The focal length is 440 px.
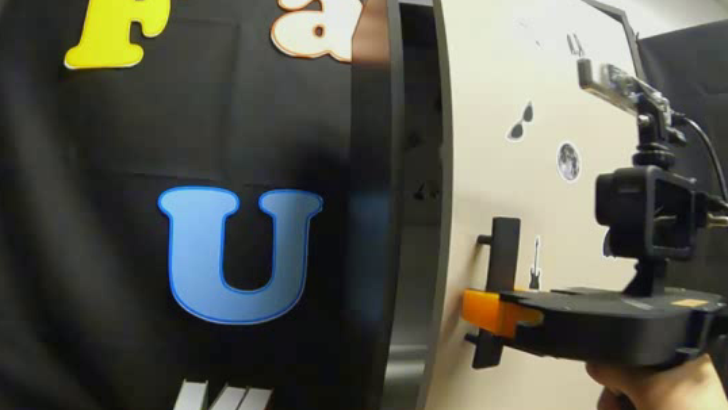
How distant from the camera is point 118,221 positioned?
2.512 ft

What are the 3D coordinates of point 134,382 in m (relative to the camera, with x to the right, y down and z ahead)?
(-0.475, 0.440, 0.762)

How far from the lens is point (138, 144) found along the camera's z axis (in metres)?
0.785

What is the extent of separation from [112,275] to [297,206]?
41.8cm

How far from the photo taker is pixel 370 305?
0.525 m

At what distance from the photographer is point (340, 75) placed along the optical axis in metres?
0.929

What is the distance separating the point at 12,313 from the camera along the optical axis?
2.135 ft

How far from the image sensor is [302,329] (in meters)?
0.887

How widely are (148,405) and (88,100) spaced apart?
2.541 ft

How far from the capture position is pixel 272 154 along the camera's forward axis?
88.1 centimetres

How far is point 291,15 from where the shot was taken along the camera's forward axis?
2.970 feet

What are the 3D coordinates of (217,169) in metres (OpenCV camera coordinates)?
(-0.297, -0.085, 0.844)

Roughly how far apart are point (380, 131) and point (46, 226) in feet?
2.249

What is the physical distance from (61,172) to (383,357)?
0.733 meters

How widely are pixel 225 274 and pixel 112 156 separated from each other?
366 mm

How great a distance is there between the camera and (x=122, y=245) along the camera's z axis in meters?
0.768

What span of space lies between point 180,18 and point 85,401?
101.5 cm

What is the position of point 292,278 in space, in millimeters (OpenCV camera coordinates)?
(-146, 174, 887)
